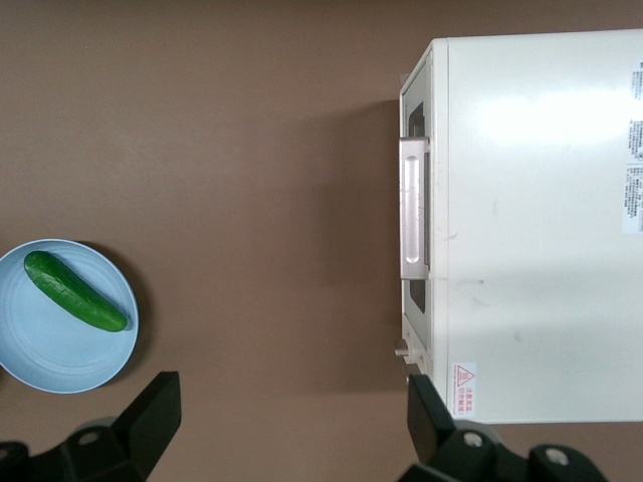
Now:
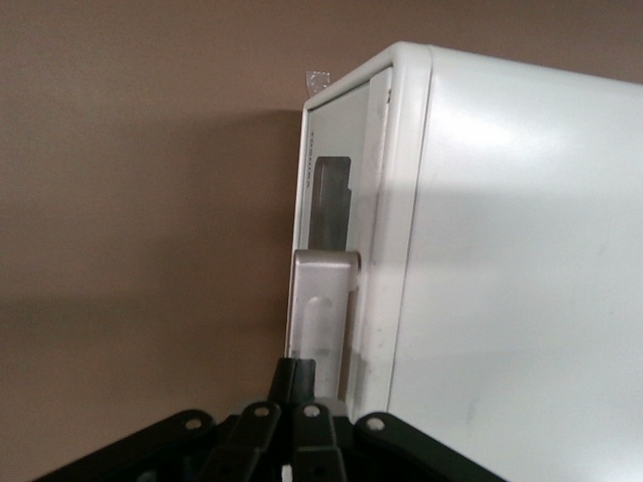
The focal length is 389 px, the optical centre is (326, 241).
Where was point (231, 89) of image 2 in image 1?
[355, 93]
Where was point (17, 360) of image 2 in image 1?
[250, 259]
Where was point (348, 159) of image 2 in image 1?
[421, 104]
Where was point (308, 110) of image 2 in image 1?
[402, 95]
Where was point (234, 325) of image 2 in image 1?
[367, 238]
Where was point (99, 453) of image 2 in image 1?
on the gripper
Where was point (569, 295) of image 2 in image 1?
[545, 148]
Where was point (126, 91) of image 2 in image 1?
[299, 103]
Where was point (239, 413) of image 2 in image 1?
on the gripper
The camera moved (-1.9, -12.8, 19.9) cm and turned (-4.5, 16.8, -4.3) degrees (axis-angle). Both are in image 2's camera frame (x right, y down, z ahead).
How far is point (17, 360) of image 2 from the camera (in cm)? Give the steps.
Match in image 1: (250, 259)
Lens distortion: small
With the camera's turn undone = (250, 259) rotated by (4.5, -16.8, 4.3) degrees = (120, 218)
Disparity in y = 218 - 360 = -142 px
Pixels from centre = 218 - 241 = -23 px
Depth = (focal length · move down - pixels from centre · move ahead) / disparity = (389 · (-12.8) - (-23) · 19.9) / (-142) = (-4979.2 - (-457.7)) / (-142) = -4521.5 / (-142) = 31.8 cm
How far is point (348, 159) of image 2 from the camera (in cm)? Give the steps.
Match in image 1: (421, 104)
Lens distortion: small
With the camera's turn undone = (421, 104) rotated by (4.5, -16.8, 4.3) degrees = (317, 77)
Disparity in y = 77 - 159 = -82 px
Pixels from centre = 77 - 241 = -164 px
Depth = (focal length · move down - pixels from centre · move ahead) / disparity = (389 · (-12.8) - (-164) · 19.9) / (-82) = (-4979.2 - (-3263.6)) / (-82) = -1715.6 / (-82) = 20.9 cm
